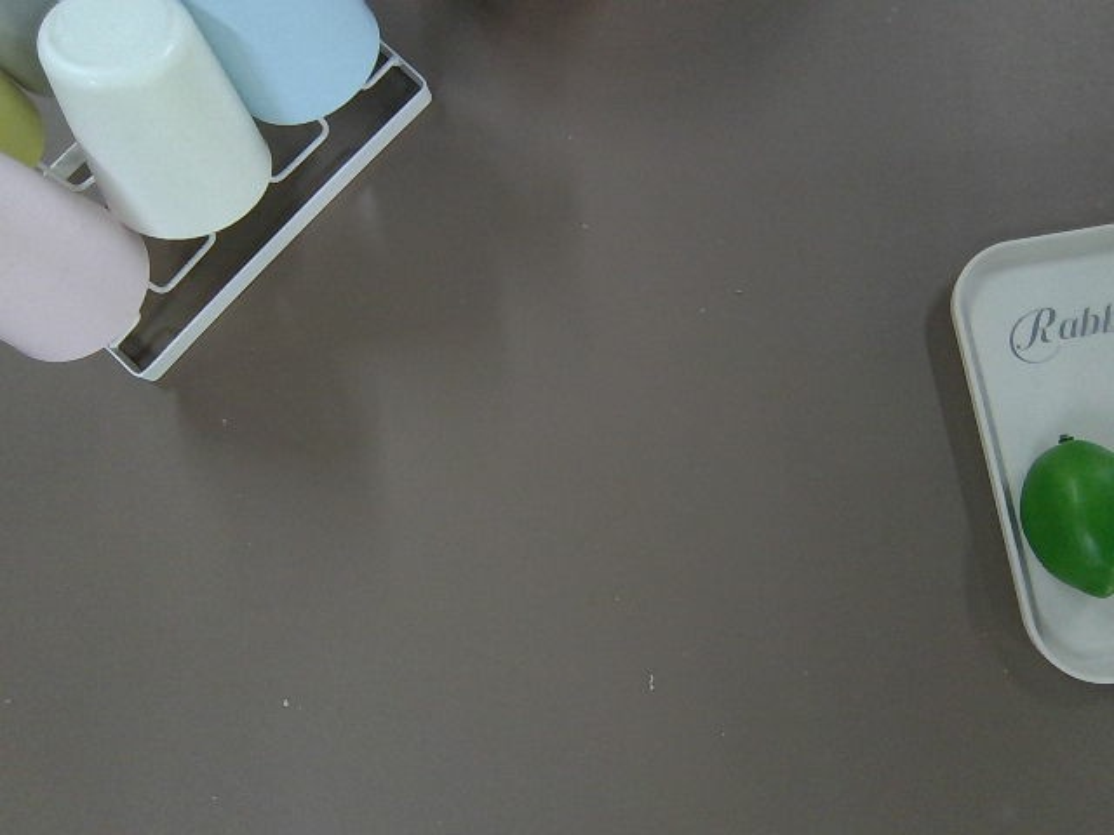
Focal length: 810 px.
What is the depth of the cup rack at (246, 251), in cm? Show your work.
Physical size ≈ 23.2 cm
Edge pixels: (109, 352), (399, 57)
Apparent size = √((399 − 109)² + (352 − 57)²) = 414 px
Depth = focal length × physical size / apparent size = 810 × 23.2 / 414 = 45.4 cm
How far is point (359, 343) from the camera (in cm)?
44.1
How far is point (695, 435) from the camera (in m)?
0.42
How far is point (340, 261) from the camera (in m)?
0.45
